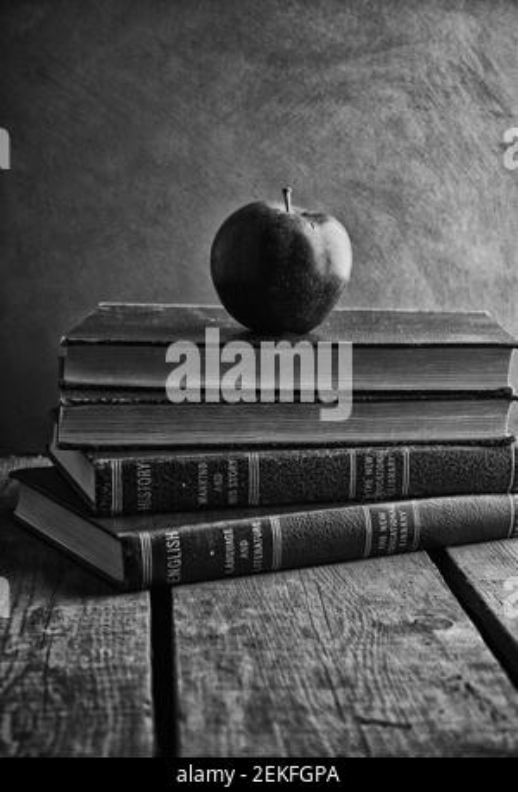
What's the apple located at (280, 266)'s width?
(A) 24.4cm
(B) 7.5cm
(C) 13.5cm
=> B
